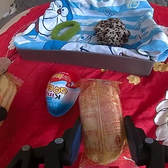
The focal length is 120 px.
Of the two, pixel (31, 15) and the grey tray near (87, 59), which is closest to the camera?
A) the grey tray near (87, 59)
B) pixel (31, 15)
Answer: A
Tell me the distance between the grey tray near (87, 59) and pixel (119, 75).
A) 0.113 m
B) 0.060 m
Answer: B
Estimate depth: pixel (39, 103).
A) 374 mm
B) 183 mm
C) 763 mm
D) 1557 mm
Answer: B
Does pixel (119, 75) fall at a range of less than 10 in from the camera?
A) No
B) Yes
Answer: B
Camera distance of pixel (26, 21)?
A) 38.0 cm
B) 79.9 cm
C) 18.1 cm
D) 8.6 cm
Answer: A
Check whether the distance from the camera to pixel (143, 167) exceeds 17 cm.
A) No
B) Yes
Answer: A
